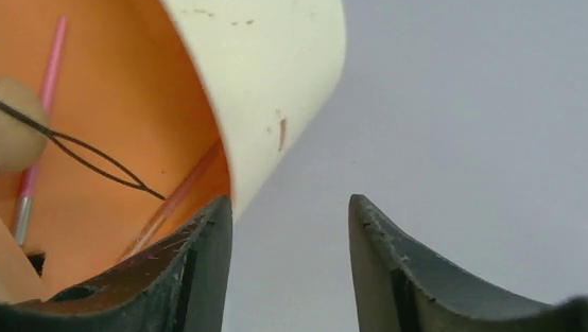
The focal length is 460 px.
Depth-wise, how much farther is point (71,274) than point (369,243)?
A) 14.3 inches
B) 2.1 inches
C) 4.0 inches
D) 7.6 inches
C
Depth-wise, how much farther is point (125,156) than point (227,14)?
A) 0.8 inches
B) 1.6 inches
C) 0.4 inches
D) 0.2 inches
B
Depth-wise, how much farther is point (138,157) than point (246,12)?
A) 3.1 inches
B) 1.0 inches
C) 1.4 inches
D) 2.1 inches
C
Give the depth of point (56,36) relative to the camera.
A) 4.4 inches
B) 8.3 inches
B
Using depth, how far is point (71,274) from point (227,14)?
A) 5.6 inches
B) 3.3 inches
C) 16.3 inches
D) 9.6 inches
A
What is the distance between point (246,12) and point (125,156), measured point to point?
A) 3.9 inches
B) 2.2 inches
A
